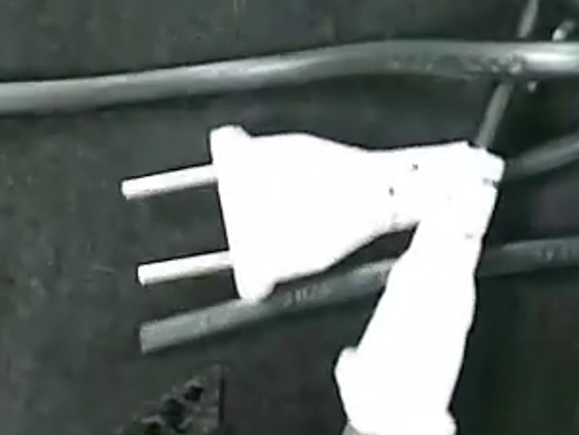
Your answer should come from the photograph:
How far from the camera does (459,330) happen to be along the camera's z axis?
116 millimetres

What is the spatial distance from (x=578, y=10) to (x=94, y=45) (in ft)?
0.235

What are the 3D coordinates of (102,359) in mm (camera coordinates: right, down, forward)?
(-31, 24, 145)

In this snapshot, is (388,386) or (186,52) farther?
(186,52)

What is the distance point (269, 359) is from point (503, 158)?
0.048 metres

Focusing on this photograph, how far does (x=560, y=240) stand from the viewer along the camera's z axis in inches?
4.98

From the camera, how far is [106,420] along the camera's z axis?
0.479ft

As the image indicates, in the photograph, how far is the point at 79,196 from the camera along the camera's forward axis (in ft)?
0.467

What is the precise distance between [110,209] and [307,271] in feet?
0.114

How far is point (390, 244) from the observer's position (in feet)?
0.433

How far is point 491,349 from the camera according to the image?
0.131 m

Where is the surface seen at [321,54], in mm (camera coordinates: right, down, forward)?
(5, -24, 130)

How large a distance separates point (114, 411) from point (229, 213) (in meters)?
0.043

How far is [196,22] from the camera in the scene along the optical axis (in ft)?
0.442

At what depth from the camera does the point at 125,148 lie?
139mm

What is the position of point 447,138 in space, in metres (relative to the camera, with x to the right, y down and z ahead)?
(0.023, -0.011, 0.129)

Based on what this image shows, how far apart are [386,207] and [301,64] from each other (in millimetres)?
25

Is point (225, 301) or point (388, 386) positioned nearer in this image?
point (388, 386)

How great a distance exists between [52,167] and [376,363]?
6.3 cm

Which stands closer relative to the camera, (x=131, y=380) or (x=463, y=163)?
(x=463, y=163)

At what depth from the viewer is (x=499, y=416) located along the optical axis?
5.19 inches
